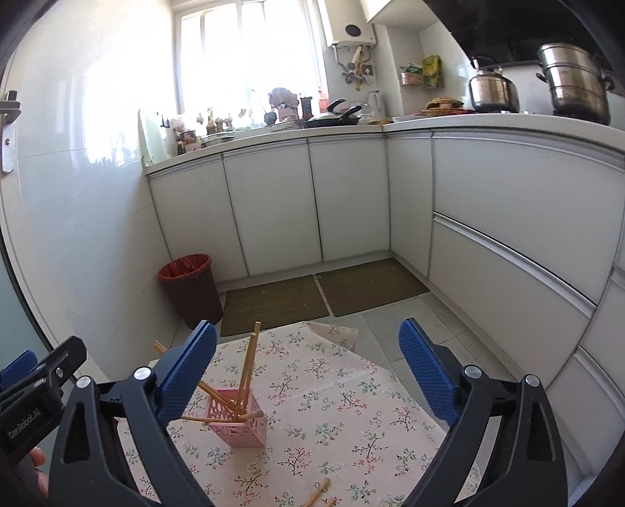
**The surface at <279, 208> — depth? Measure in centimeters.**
113.8 centimeters

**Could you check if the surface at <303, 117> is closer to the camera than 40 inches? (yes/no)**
no

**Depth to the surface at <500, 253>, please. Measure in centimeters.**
54.7 centimeters

